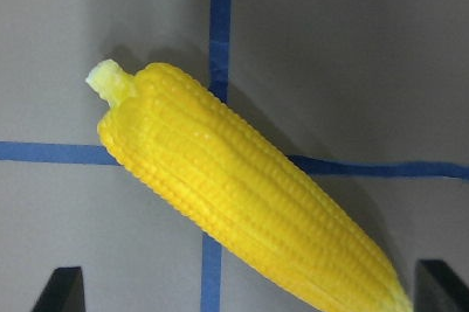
Relative to my gripper, is the corn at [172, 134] on the left or the right?
Answer:
Left
Seen from my wrist camera, is the corn above or below my line, and how far, in mm?
Answer:
Up 28 mm
Along the viewing direction, how far away is the corn, in mm?
Answer:
About 225 mm
